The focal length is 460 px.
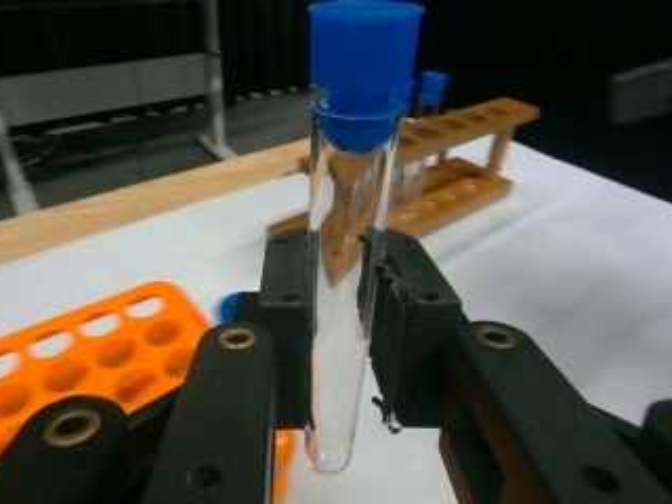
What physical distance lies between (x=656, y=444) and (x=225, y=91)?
8.032ft

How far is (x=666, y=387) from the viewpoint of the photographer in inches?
11.07

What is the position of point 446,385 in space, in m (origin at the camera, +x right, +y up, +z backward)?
(0.018, -0.022, -0.077)

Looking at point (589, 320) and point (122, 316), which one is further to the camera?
point (589, 320)

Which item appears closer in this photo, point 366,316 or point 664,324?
point 366,316

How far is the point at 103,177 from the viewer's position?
1631 millimetres

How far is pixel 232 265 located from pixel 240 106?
7.254 ft

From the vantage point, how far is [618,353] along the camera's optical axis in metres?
0.299

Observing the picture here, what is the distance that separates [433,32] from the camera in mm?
1272

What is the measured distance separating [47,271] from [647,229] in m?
0.496

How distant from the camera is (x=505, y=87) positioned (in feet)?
3.595

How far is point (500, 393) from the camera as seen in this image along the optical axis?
61 mm

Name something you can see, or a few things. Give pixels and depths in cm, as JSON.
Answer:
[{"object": "tube", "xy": [353, 261], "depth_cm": 7.4}]

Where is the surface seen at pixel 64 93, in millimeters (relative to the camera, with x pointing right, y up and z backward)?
(-899, 525, -1427)

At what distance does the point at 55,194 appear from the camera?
4.959 feet

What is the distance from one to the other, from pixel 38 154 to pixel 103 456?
2042 millimetres

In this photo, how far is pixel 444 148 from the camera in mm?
337

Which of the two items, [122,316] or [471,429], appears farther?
[122,316]
